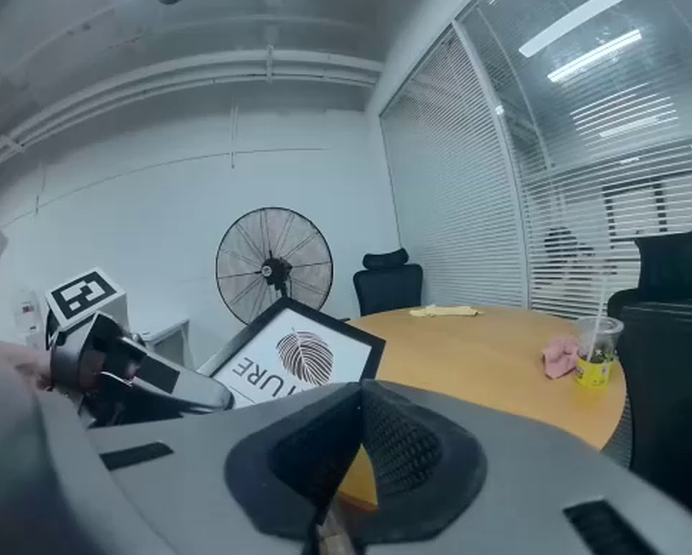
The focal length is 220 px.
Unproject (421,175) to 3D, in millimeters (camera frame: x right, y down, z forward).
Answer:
(526, -731, 1389)

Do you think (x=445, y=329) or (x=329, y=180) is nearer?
(x=445, y=329)

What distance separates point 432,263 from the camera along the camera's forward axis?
1433 mm

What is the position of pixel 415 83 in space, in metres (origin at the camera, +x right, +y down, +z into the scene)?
(0.476, -1.413, 1.194)

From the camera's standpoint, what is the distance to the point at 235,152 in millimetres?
1698

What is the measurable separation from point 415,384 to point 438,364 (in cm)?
10.7

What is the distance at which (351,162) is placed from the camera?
1.921 meters

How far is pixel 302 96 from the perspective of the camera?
1.818m

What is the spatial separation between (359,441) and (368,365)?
0.152m

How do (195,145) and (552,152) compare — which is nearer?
(552,152)

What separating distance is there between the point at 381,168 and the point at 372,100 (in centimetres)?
74.8

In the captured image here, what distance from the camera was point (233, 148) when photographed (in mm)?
1691

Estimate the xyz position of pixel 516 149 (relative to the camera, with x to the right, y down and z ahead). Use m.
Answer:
(0.760, -0.580, 0.712)

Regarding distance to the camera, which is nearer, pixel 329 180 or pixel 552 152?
pixel 552 152

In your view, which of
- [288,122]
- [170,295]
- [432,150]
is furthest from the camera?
[288,122]

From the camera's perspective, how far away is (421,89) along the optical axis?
115.9cm

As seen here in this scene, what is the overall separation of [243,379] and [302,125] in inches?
90.30

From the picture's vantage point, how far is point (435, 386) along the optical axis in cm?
41.6

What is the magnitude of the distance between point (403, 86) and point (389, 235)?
1.251m

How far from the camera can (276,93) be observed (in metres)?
1.756

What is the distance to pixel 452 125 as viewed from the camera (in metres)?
1.006

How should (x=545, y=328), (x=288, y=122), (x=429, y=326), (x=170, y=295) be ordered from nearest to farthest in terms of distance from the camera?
1. (x=545, y=328)
2. (x=429, y=326)
3. (x=170, y=295)
4. (x=288, y=122)

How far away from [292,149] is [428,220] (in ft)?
4.579
